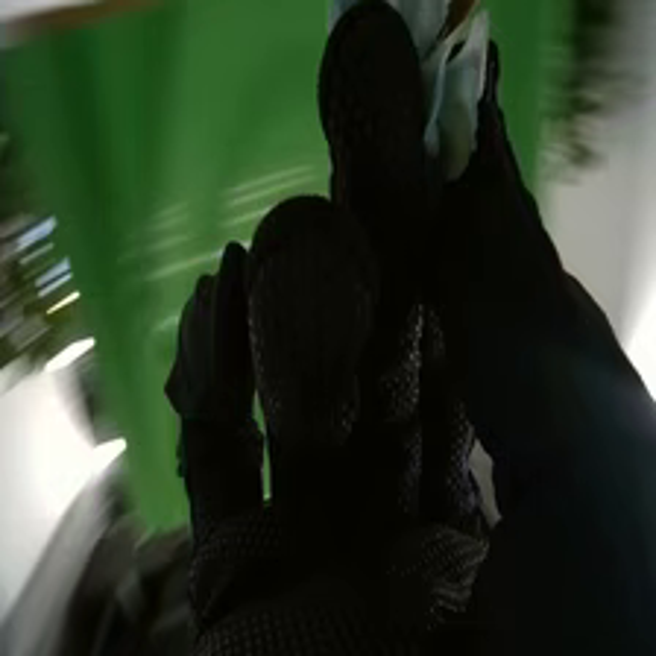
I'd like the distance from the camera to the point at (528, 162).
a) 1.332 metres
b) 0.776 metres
a)
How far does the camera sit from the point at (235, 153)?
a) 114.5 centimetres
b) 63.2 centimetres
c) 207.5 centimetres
a)
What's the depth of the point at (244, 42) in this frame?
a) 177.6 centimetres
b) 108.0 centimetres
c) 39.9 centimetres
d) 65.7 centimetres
b)
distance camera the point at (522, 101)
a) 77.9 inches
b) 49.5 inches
b)
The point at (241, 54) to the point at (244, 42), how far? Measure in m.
0.023 metres
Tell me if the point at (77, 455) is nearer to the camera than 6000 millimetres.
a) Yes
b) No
a)
